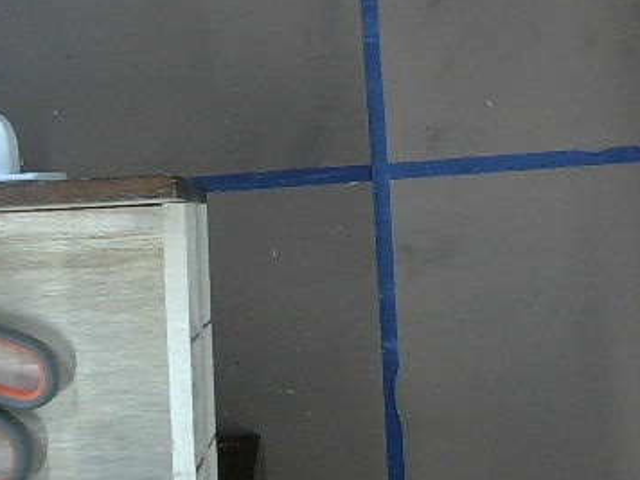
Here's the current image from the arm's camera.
How far does the spot at pixel (414, 428) lie from the point of view of this shot? Measure in inches. Tell me briefly.
Answer:
20.1 in.
How far does the spot at pixel (54, 398) lie from the point of view of this shot? Measure in inches. Tell me briefly.
Answer:
15.0 in.
How far does the spot at pixel (18, 428) lie from the point of view of this shot? Measure in inches. Tell me briefly.
Answer:
14.8 in.
How far does the spot at pixel (489, 391) lie from the point of view of this shot? Measure in inches. Tell me briefly.
Answer:
20.0 in.
How far does the spot at pixel (534, 62) lie from the point of view of this shot? Measure in inches. Tell me briefly.
Answer:
19.0 in.
How far does the spot at pixel (617, 254) lie from the point of view of this shot? Measure in inches. Tell me briefly.
Answer:
19.5 in.
